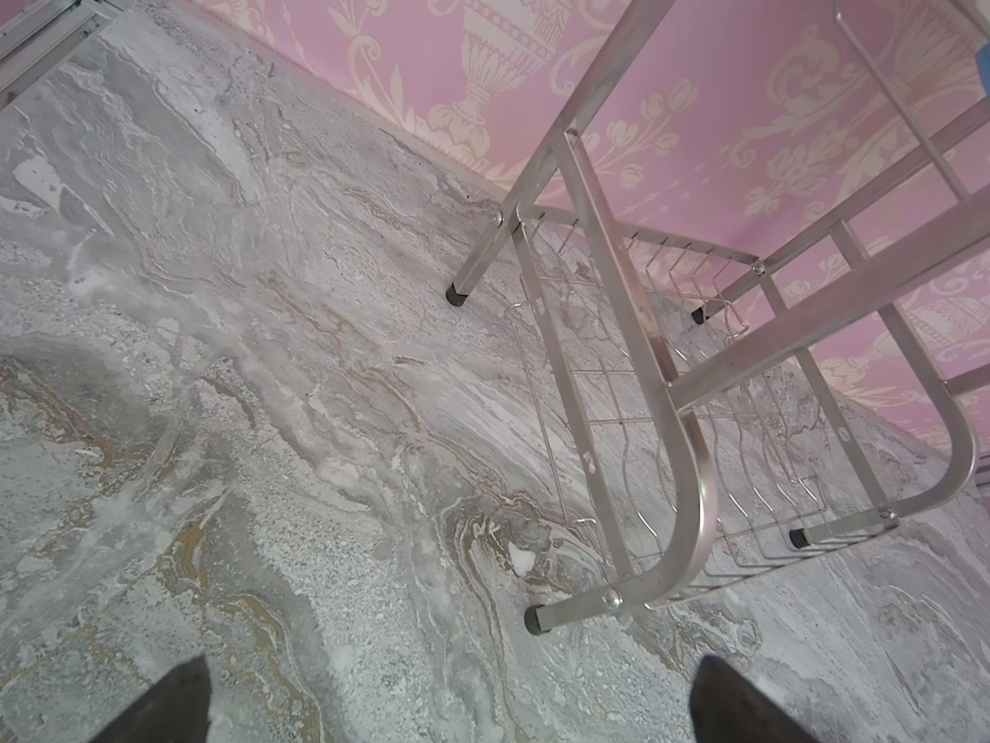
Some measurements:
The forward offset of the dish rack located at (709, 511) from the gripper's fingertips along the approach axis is 0.103 m.
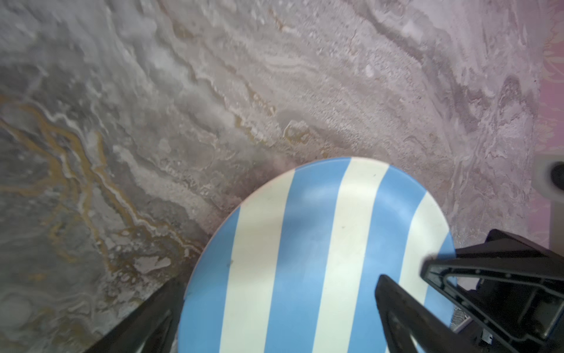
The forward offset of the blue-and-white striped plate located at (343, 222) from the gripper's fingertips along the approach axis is 0.047 m.
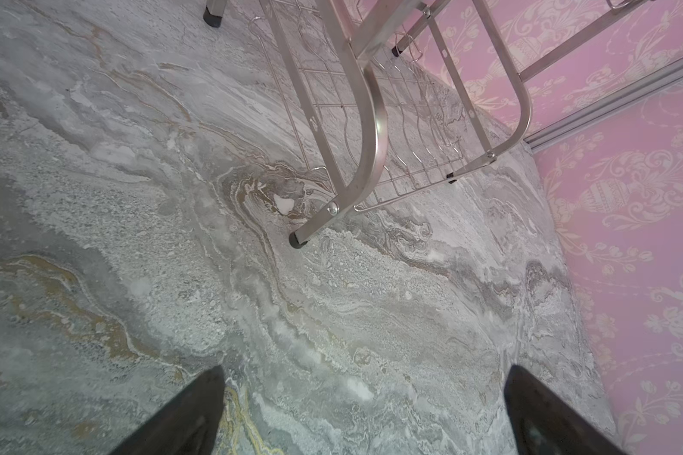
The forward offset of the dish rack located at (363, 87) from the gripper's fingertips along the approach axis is 0.123 m.
